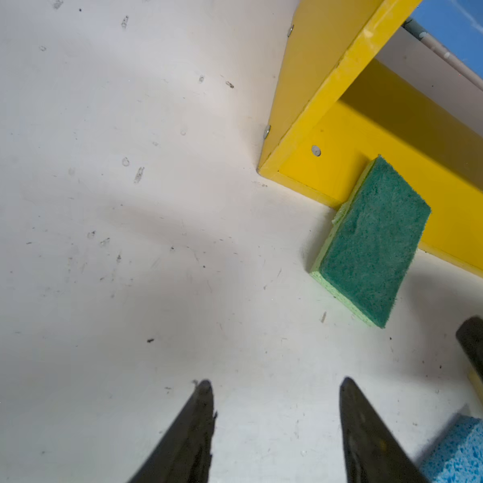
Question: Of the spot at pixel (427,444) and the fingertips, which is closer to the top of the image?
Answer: The fingertips.

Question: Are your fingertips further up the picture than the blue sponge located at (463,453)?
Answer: Yes.

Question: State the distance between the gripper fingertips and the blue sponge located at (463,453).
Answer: Approx. 20.8 cm.

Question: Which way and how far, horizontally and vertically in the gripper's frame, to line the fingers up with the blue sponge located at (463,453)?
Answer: 14.3 cm right, 14.2 cm down.

